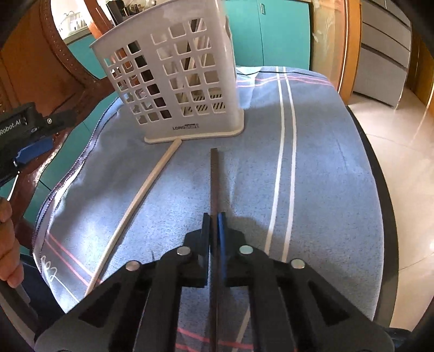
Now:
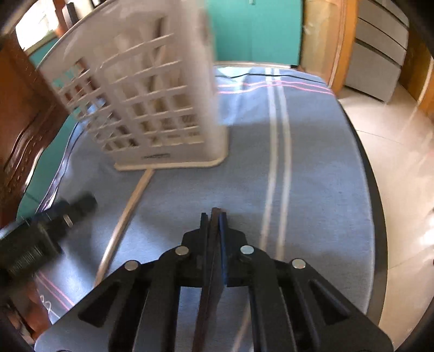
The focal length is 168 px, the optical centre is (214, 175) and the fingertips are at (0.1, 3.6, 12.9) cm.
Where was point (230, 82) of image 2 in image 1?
[246, 78]
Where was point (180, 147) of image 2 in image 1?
[207, 118]
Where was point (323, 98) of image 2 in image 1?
[324, 88]
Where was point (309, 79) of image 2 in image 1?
[312, 75]
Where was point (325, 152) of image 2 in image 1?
[328, 135]
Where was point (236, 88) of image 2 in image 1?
[251, 82]
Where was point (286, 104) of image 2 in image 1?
[291, 92]
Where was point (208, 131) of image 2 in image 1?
[231, 103]
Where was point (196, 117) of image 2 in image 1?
[221, 90]
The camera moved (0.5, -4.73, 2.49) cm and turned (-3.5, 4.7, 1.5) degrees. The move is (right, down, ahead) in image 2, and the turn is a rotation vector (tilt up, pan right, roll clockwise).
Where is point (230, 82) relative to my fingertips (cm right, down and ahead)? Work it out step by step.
Match in image 1: (246, 78)
Lens distortion: too large to triangulate
Depth ≈ 21.9 cm
Right of the camera ≈ 2.4 cm
Down from the camera ≈ -13.9 cm
From the fingertips = (right, down, depth) - fingertips = (2.4, -13.9, 21.9) - (0.1, 3.6, 12.9) = (2.3, -17.5, 9.0) cm
Would the fingertips close on that exact spot? no
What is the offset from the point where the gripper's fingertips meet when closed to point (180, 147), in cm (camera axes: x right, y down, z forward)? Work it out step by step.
Match in image 1: (207, 118)
Lens distortion: too large to triangulate
Depth ≈ 14.0 cm
Right of the camera = (x - centre x) * depth / focal length = (180 - 214) * 14.0 / 168 = -2.8 cm
Down from the camera = (y - centre y) * depth / focal length = (147 - 175) * 14.0 / 168 = -2.3 cm
From the fingertips = (right, down, depth) - fingertips = (-2.8, -2.3, 14.0) - (0.1, 3.6, 12.9) = (-2.9, -5.9, 1.1) cm
Would the fingertips close on that exact spot? no
